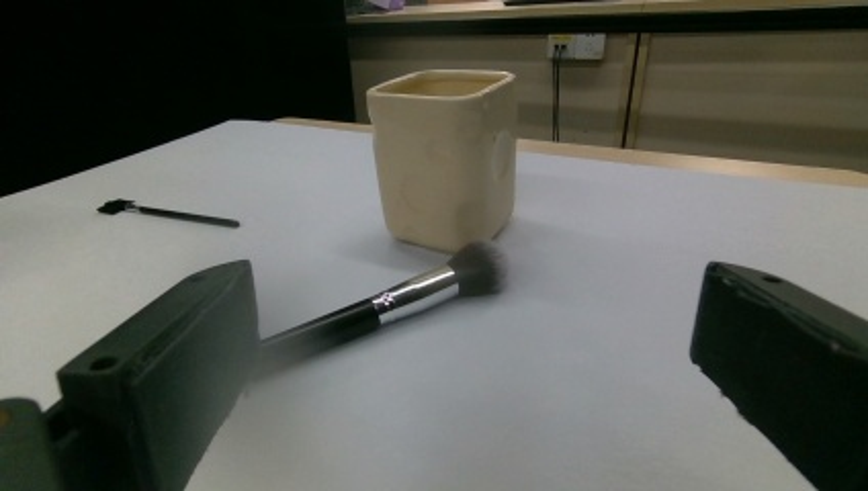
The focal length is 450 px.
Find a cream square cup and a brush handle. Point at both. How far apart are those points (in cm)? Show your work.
Cream square cup: at (441, 111), depth ≈ 25.5 cm
Brush handle: at (332, 330), depth ≈ 23.5 cm
Difference across the image ≈ 13.5 cm
Depth difference = 25.5 - 23.5 = 2.0 cm
Straight-line distance = √(difference across the image² + depth difference²) = √(13.5² + 2.0²) = 13.6 cm
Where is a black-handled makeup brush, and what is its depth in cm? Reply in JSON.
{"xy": [471, 275], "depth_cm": 26.0}
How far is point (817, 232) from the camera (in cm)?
29.7
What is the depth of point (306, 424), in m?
0.199
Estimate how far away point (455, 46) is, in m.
1.518
